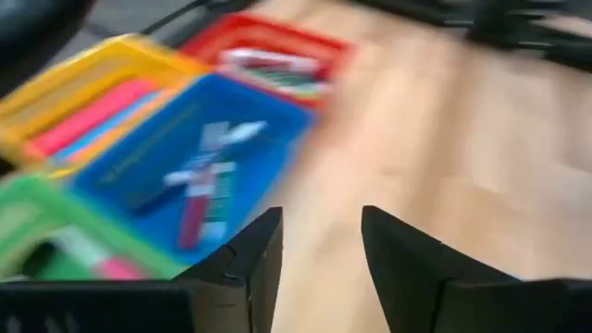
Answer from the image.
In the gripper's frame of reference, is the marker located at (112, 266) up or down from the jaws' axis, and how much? Down: 80 mm
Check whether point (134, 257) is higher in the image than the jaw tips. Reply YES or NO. NO
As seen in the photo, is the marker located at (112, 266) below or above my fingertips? Below
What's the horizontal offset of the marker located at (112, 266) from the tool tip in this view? Left: 141 mm
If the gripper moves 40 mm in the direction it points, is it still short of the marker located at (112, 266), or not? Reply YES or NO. YES
